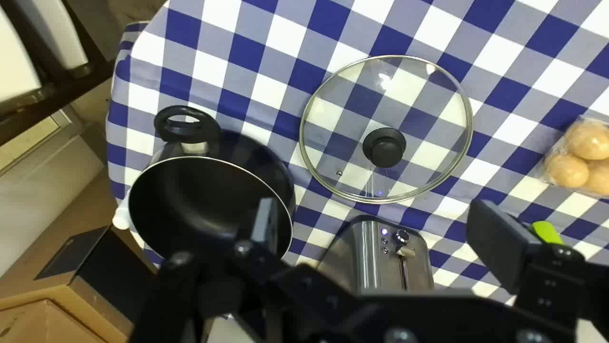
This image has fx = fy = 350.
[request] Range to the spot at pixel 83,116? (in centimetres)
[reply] 142.6 centimetres
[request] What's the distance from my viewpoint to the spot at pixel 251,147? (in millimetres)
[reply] 508 millimetres
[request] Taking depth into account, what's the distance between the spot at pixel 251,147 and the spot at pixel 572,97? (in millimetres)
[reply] 441 millimetres
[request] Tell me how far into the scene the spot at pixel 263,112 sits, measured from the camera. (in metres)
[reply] 0.527 metres
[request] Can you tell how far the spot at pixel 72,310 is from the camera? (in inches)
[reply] 34.6 inches
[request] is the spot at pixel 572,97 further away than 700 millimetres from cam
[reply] no
